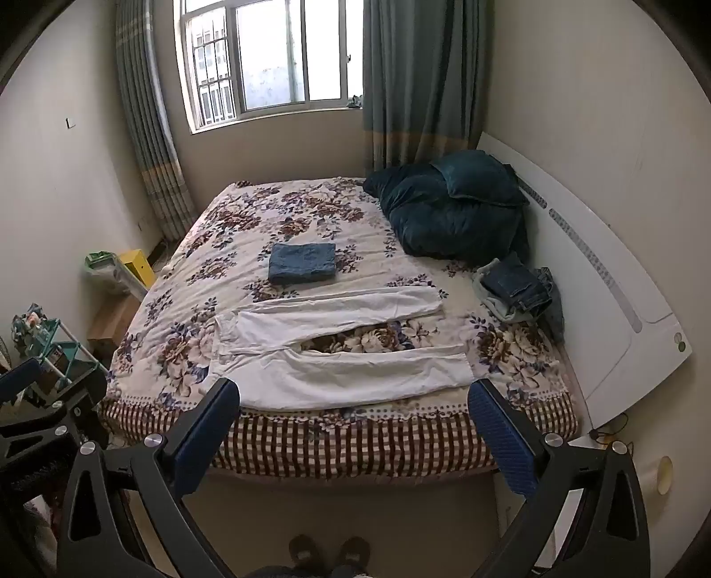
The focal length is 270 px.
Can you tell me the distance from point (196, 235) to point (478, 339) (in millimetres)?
1247

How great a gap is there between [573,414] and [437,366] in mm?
435

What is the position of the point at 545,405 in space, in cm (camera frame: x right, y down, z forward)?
(51.0, 27.5, 55.4)

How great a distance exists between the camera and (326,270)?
854mm

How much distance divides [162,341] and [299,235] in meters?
0.656

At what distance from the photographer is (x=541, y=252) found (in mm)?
853

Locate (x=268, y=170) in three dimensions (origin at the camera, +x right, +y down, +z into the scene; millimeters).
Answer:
(-629, -976, 1807)

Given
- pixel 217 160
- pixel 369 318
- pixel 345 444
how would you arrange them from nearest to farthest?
pixel 345 444 < pixel 369 318 < pixel 217 160

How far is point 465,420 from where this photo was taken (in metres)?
0.557

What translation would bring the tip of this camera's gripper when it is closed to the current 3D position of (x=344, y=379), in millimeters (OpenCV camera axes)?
(-22, 153, 517)

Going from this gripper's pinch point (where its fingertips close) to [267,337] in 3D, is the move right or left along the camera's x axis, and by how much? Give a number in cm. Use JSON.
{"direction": "left", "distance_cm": 23.6}

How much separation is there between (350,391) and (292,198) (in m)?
1.050

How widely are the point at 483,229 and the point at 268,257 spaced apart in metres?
0.821

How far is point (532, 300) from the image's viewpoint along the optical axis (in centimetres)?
69.2

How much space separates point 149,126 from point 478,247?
2.304 meters

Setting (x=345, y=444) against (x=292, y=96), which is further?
(x=292, y=96)

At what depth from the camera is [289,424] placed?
1.836ft

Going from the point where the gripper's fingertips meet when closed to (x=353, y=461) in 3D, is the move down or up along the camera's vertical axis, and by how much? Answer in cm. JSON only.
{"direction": "down", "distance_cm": 30.6}

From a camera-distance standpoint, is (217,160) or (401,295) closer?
(401,295)

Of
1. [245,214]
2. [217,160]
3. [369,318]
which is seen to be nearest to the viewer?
[369,318]

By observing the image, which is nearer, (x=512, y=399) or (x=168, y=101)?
(x=512, y=399)

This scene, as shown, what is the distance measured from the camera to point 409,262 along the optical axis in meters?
0.946

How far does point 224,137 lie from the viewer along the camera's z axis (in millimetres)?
1579

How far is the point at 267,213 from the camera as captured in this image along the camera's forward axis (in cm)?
120.4

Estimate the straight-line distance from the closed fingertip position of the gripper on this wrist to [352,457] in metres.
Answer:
0.489

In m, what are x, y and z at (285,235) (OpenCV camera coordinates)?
(-0.277, -0.269, 1.070)

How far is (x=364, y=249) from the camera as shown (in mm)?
996
